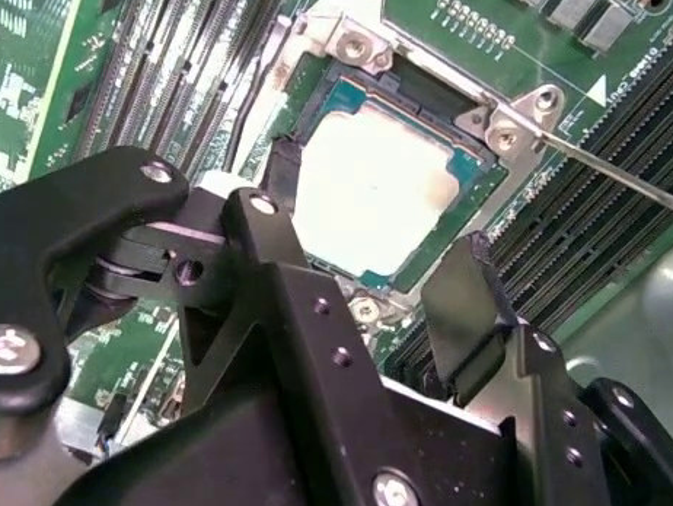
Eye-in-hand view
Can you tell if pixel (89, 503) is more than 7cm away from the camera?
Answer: no
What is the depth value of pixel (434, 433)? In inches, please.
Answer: 3.3in
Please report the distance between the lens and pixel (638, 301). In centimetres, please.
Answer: 18.0cm
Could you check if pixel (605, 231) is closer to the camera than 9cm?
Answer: no
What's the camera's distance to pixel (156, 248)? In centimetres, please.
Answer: 10.1cm
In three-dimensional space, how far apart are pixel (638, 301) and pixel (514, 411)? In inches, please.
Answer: 4.1in
